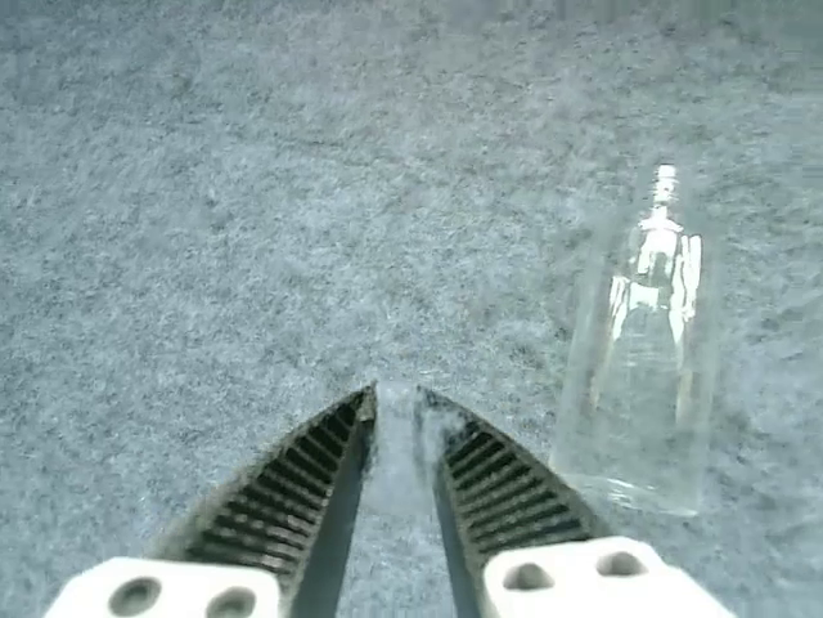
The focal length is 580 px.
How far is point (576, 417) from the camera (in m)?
0.198
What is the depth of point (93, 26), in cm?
31.0
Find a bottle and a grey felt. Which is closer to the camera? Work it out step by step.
Bottle: pixel (638, 383), depth ≈ 19.9 cm
Grey felt: pixel (273, 206), depth ≈ 25.0 cm
Compare the depths: 19.9 < 25.0
Answer: bottle
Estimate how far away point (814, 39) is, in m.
0.240
